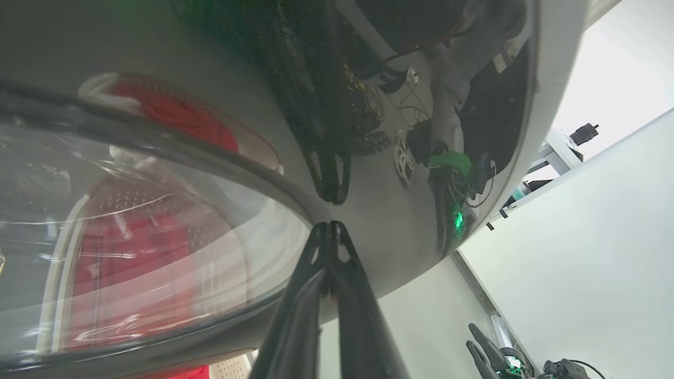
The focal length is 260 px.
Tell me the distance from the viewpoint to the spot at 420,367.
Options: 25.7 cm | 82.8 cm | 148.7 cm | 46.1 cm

82.8 cm

